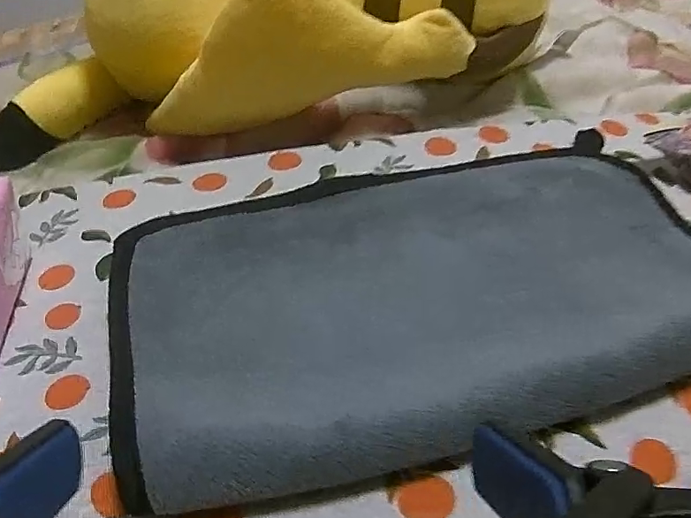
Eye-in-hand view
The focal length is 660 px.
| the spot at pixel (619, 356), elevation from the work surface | 1.9 centimetres |
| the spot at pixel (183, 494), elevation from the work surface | 1.7 centimetres |
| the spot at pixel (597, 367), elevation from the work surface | 1.8 centimetres |
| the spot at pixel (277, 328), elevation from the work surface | 1.6 centimetres |
